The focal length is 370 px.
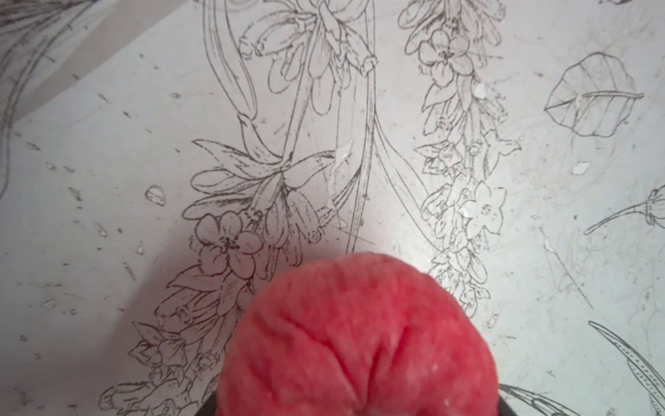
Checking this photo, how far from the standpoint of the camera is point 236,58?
4.88 inches

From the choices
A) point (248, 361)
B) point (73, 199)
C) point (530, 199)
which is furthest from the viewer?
point (530, 199)

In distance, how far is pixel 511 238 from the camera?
14.6 cm

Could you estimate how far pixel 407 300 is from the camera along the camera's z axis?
0.08m

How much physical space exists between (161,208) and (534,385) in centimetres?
15.9

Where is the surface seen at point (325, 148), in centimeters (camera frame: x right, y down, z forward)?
(-0.2, -2.0, 13.1)

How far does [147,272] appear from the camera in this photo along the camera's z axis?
124 millimetres

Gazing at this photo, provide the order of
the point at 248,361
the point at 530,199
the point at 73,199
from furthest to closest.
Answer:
the point at 530,199 > the point at 73,199 > the point at 248,361

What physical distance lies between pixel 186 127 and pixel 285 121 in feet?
0.10

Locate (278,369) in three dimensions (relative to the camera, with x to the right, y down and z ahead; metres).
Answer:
(-0.010, 0.029, 0.073)

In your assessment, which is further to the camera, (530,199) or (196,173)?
(530,199)

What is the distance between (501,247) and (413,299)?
0.08m

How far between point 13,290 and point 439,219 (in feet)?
0.45

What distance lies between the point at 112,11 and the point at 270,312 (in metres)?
0.10

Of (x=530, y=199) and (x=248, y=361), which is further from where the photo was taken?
(x=530, y=199)

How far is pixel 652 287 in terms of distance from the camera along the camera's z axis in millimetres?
160

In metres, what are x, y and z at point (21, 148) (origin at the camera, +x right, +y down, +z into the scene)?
(-0.091, -0.017, 0.116)

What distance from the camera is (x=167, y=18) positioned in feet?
0.39

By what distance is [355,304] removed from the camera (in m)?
0.08

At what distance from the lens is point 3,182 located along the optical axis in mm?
116

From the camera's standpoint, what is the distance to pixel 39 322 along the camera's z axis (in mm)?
120

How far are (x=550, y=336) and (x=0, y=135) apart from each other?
0.20 metres

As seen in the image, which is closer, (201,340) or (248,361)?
(248,361)
